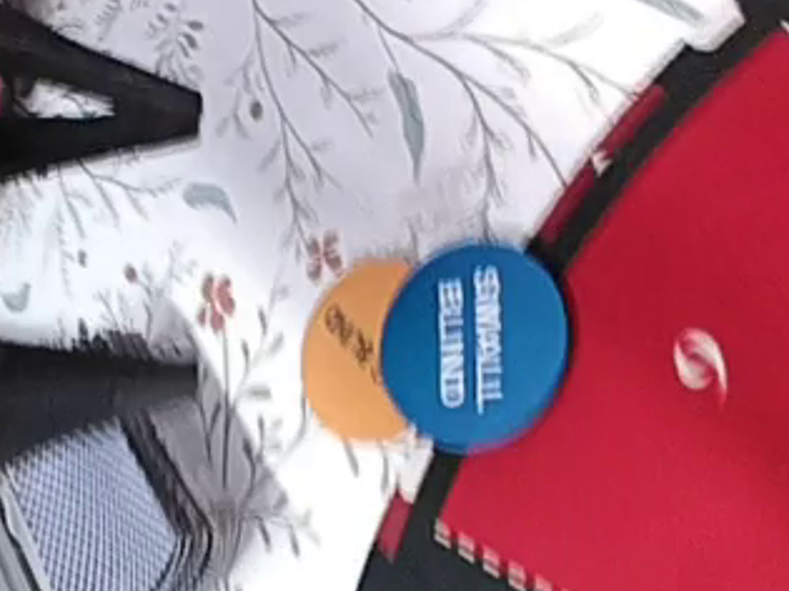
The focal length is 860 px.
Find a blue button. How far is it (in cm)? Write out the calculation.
Pixel: (477, 329)
Edge pixels: (406, 415), (548, 274)
Span in pixels = √((548 − 406)² + (415 − 274)²) = 200 px
Real span ≈ 4.7 cm
Depth = focal length × real span / span in pixels = 860 × 4.7 / 200 = 20.2 cm
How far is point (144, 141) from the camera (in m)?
0.204
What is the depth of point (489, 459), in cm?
19.3
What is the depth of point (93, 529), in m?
0.254
